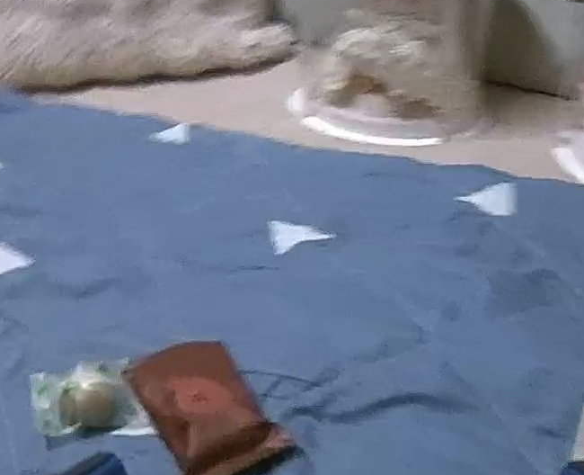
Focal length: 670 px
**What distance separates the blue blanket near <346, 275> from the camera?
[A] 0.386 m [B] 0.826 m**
A

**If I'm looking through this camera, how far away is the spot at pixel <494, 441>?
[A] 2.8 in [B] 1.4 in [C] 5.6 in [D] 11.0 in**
D

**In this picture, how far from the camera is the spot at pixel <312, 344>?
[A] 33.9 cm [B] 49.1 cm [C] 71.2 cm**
A

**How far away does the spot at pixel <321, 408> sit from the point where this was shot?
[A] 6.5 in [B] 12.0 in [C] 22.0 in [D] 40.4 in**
B

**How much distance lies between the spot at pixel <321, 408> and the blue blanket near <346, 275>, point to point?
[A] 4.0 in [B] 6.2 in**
A

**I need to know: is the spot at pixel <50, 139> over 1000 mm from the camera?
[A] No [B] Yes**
A

